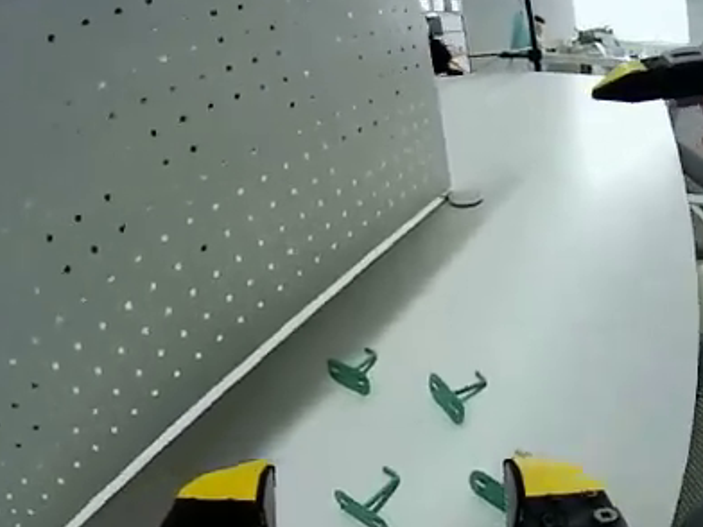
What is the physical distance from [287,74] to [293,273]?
189 mm

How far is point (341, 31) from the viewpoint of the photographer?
33.7cm

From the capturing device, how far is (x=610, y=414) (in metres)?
0.209

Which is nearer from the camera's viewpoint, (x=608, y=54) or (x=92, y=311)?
(x=92, y=311)

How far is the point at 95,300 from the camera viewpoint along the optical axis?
231 millimetres

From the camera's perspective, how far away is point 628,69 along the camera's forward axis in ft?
0.597

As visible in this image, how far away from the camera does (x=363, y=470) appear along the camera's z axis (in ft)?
0.772

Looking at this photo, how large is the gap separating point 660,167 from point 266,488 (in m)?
0.743

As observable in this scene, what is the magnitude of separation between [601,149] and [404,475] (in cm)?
69.0

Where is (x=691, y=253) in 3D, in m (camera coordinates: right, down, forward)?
(0.392, -0.019, 0.310)

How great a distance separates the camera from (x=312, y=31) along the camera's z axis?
0.313 meters

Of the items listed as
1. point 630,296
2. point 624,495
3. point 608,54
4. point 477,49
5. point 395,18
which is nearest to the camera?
point 624,495

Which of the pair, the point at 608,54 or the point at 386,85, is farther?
the point at 608,54

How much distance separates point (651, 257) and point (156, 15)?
1.718 ft

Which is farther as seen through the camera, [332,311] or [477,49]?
[477,49]

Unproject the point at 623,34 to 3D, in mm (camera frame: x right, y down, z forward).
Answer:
(3408, -3091, 3321)

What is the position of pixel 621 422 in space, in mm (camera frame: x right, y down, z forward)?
(189, 111, 201)

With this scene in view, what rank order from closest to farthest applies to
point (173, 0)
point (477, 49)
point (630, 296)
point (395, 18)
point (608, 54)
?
point (173, 0) < point (630, 296) < point (395, 18) < point (608, 54) < point (477, 49)

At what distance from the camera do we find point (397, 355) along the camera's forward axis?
318 mm

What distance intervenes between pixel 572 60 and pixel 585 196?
3075mm

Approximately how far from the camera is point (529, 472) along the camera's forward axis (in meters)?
0.084

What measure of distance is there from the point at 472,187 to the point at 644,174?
311 millimetres

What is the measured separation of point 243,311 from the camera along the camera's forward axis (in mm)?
334
